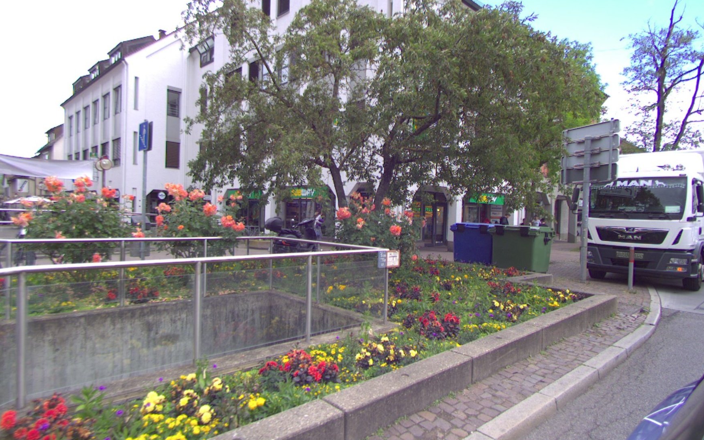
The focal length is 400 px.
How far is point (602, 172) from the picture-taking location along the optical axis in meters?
9.96

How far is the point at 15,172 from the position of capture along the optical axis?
56.2ft

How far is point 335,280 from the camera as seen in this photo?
283 inches

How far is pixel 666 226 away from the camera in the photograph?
953cm

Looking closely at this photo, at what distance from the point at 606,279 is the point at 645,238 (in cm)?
129

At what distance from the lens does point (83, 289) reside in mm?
5887

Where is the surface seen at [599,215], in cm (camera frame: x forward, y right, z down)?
(1051, 629, -11)

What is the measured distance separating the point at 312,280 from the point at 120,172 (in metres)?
22.5

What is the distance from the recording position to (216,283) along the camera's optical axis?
6786 millimetres

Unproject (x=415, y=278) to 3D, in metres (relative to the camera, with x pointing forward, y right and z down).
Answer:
(7.56, 1.18, 1.06)

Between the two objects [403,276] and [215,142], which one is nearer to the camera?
[403,276]

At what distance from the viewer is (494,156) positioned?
6916 mm

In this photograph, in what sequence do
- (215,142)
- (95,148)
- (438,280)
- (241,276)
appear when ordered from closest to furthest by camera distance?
(438,280), (241,276), (215,142), (95,148)

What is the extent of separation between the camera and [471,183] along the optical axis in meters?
9.40

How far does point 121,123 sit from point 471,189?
77.8 ft

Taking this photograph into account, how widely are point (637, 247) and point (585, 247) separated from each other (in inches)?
43.1

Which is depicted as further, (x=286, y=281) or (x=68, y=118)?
(x=68, y=118)

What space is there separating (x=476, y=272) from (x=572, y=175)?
14.6ft

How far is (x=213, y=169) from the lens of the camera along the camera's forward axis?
398 inches

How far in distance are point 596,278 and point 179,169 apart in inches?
964

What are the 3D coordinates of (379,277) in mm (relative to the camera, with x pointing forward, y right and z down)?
(7410, 497, 1024)

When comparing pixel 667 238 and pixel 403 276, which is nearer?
pixel 403 276

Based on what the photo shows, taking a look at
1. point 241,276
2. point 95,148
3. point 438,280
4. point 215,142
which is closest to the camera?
point 438,280
